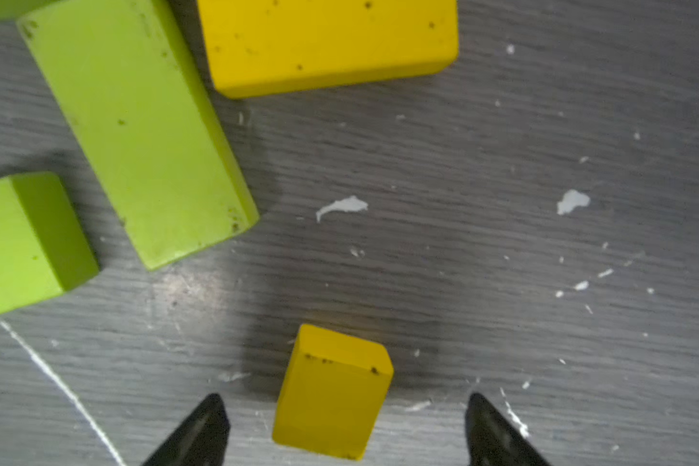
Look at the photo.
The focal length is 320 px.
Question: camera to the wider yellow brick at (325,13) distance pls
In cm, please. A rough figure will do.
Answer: about 8 centimetres

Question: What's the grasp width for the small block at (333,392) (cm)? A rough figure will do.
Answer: about 3 centimetres

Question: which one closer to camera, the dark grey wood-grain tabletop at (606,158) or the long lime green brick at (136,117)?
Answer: the long lime green brick

